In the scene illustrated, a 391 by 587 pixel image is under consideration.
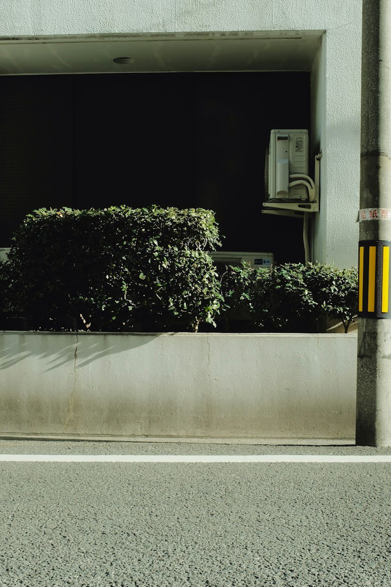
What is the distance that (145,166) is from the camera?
368 inches

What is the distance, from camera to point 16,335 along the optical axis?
6.49 meters

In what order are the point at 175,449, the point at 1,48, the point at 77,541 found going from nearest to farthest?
the point at 77,541 → the point at 175,449 → the point at 1,48

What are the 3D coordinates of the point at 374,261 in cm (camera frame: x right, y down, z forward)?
(158, -28, 577)

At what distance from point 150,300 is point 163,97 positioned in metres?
4.00

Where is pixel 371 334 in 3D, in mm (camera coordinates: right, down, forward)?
(1553, 361, 5739)

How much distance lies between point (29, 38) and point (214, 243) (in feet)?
11.0

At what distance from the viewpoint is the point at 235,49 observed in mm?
8443

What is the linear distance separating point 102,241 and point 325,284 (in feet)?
7.54

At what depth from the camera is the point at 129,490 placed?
4.48 m

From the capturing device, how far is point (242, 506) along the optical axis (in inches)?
163

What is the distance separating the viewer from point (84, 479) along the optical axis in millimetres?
4769

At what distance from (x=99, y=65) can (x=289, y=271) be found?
4415mm

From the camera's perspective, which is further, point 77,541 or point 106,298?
point 106,298

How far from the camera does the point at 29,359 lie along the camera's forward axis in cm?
646

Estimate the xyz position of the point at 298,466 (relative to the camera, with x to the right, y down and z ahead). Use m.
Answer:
(0.81, 1.35, 5.10)

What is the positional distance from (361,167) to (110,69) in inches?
190

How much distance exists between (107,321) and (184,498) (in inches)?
106

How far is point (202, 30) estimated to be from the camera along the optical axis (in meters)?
7.81

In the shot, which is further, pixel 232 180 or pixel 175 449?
pixel 232 180

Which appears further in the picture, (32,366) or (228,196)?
(228,196)

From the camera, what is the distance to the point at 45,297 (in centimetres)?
666

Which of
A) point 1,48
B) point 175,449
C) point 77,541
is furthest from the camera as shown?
point 1,48
